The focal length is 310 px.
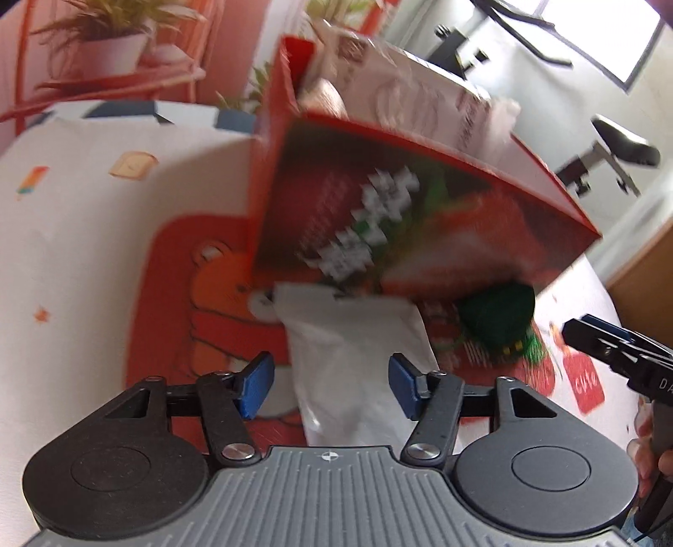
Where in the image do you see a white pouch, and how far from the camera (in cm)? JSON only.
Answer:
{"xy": [358, 362], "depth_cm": 19.0}

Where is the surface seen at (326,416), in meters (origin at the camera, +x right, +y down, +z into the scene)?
(-0.002, 0.073, 0.165)

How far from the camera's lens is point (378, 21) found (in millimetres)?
591

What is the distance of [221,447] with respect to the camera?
6.1cm

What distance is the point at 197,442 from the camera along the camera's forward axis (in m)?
0.128

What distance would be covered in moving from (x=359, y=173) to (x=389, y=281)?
0.093 metres

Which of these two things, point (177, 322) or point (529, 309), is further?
point (529, 309)

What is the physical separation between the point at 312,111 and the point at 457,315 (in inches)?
7.93

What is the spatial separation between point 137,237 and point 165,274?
0.041 m

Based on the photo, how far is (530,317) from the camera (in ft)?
0.734

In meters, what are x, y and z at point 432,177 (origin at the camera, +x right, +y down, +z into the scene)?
(0.050, -0.053, 0.144)

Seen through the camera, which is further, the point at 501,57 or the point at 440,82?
the point at 501,57

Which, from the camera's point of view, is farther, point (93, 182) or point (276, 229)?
point (93, 182)

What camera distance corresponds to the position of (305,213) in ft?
0.507

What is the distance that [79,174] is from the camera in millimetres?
203

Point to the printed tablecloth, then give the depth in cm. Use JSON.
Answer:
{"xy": [84, 253], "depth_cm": 16.8}

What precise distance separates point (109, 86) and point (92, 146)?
0.328 m

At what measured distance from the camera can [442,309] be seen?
0.247 m

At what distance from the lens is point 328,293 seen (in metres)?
0.208

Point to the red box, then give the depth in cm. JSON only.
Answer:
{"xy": [421, 219], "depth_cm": 16.7}
